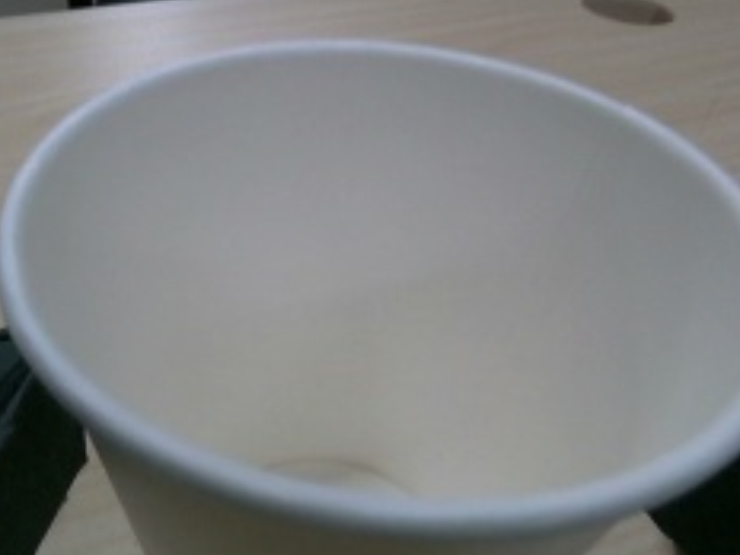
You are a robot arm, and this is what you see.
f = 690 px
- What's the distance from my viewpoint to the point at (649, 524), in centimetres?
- 15.2 centimetres
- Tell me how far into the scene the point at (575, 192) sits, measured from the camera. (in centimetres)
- 10.0 centimetres
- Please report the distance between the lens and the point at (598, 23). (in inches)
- 15.3 inches
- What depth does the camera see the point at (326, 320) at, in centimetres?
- 10.8 centimetres
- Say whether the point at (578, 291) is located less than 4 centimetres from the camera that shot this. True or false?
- false
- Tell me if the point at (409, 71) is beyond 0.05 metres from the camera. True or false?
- true
